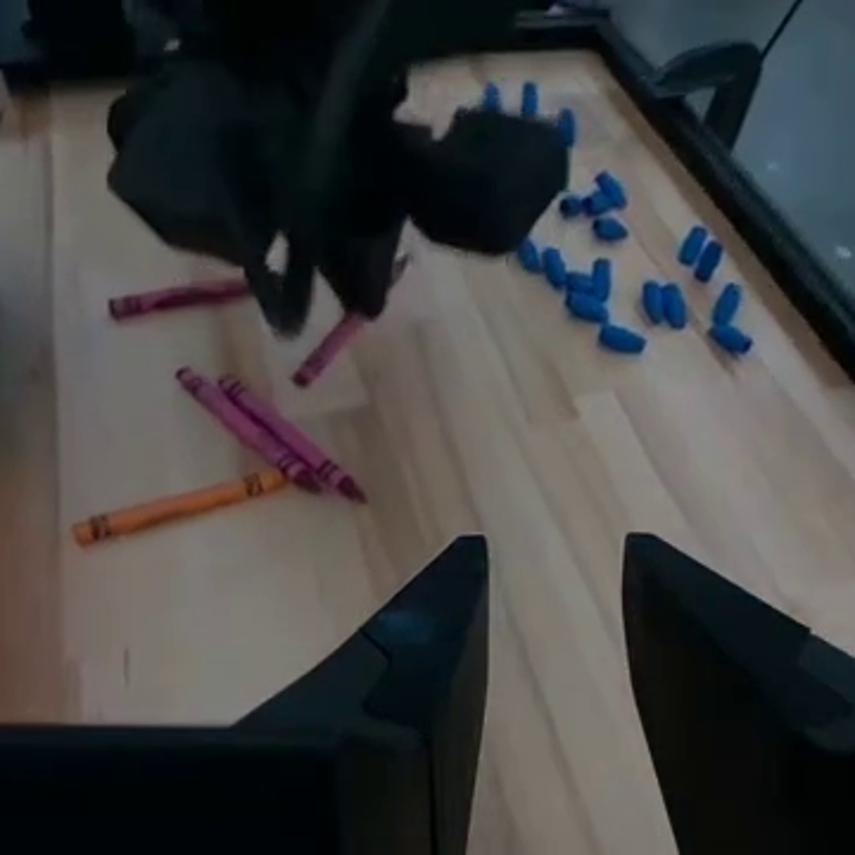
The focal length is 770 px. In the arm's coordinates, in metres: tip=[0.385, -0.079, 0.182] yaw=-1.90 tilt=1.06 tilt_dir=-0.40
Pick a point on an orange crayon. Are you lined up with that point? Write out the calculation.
Orange crayon: pixel (105, 526)
Spot straight below the gripper: (436, 853)
Offset right in the picture ≈ -0.136 m
Offset up in the picture ≈ 0.111 m
Picture right, in the arm's axes = (cos(yaw), sin(yaw)) = (cos(-1.90), sin(-1.90)) = (-0.323, -0.946)
Picture up, in the arm's axes = (-sin(yaw), cos(yaw)) = (0.946, -0.323)
Move = offset right · picture right + offset up · picture up = -0.136 · (-0.323, -0.946) + 0.111 · (0.946, -0.323) = (0.149, 0.093) m
New position = tip + move = (0.385, -0.079) + (0.149, 0.093) = (0.534, 0.014) m
Length of the move = √(0.149² + 0.093²) = 0.176 m
Lined up (within 0.02 m)? 0.176 ≥ 0.02, so no
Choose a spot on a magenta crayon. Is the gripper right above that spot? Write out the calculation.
Magenta crayon: pixel (243, 426)
Spot straight below the gripper: (436, 853)
Offset right in the picture ≈ -0.092 m
Offset up in the picture ≈ 0.165 m
Picture right, in the arm's axes = (cos(yaw), sin(yaw)) = (cos(-1.90), sin(-1.90)) = (-0.323, -0.946)
Picture up, in the arm's axes = (-sin(yaw), cos(yaw)) = (0.946, -0.323)
Move = offset right · picture right + offset up · picture up = -0.092 · (-0.323, -0.946) + 0.165 · (0.946, -0.323) = (0.186, 0.034) m
New position = tip + move = (0.385, -0.079) + (0.186, 0.034) = (0.571, -0.045) m
Length of the move = √(0.186² + 0.034²) = 0.189 m
Lined up (within 0.02 m)? 0.189 ≥ 0.02, so no
